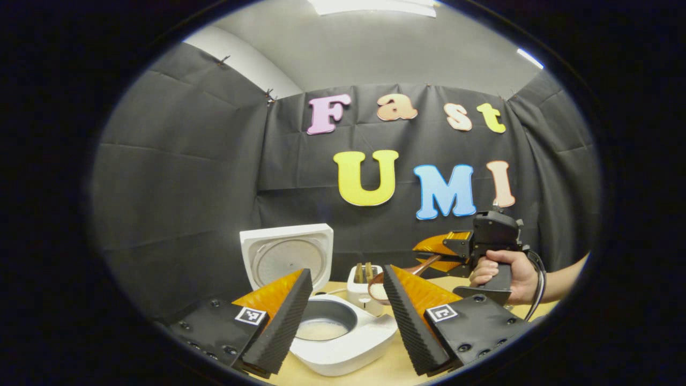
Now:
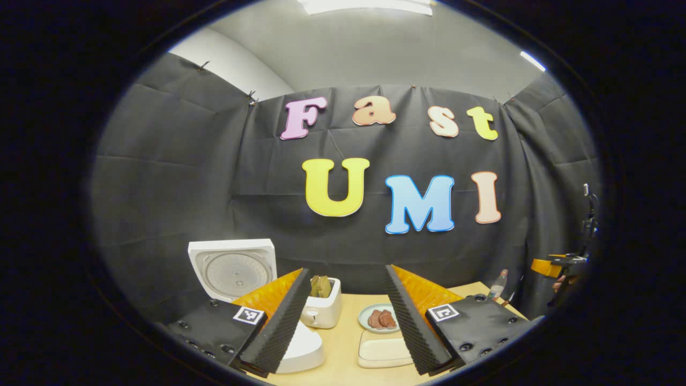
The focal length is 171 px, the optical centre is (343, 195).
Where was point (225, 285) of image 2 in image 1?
[275, 276]
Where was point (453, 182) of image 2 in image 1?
[472, 170]
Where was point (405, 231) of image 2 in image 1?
[434, 216]
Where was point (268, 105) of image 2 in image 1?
[289, 102]
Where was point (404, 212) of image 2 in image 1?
[433, 198]
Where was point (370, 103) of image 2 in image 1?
[392, 100]
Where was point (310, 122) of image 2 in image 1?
[336, 118]
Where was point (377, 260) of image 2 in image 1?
[408, 246]
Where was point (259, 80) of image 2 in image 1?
[271, 80]
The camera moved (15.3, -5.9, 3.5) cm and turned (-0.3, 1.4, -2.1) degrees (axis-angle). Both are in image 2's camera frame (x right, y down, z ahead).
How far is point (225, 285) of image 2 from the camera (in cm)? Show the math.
Match in image 1: (275, 276)
Lens distortion: too large to triangulate
Depth by eye ≈ 35.2 cm
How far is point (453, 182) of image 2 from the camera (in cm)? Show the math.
Match in image 1: (472, 170)
Lens distortion: too large to triangulate
Depth by eye ≈ 72.4 cm
